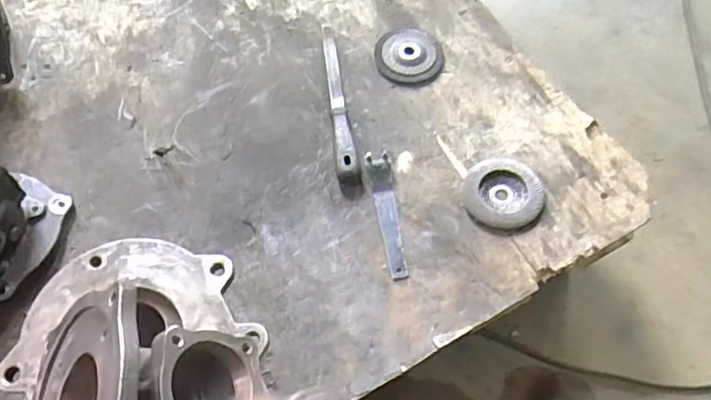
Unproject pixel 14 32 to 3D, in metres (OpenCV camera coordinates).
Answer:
(-0.486, -0.239, 0.820)

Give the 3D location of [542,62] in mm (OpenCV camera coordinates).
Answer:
(351, -259, 1081)

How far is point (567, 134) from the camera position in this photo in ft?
2.513

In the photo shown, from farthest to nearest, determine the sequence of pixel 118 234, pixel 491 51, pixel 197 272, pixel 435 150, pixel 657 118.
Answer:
pixel 657 118 > pixel 491 51 > pixel 435 150 > pixel 118 234 > pixel 197 272

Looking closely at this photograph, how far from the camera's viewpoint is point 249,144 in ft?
2.449

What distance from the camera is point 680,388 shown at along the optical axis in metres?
0.771

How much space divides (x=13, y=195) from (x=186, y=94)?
253 mm

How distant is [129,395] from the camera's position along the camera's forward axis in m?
0.344

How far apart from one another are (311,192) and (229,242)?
0.118m

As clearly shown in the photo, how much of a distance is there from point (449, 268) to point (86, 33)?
2.012 ft

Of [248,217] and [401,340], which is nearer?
[401,340]

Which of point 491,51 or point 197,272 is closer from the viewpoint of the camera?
point 197,272

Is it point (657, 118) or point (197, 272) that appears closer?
point (197, 272)

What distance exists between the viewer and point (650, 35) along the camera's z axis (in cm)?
110.8

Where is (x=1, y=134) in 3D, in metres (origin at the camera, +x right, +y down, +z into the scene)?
(-0.458, -0.085, 0.744)

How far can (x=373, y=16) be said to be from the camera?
2.869 feet

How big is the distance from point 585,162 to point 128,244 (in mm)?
558

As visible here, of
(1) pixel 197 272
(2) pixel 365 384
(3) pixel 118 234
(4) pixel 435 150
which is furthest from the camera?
(4) pixel 435 150

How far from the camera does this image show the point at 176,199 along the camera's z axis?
70.8 cm

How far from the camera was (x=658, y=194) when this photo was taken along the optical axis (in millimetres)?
954

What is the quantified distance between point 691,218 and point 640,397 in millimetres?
315

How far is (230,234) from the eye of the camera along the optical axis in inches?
27.25

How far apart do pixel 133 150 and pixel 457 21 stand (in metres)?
0.505
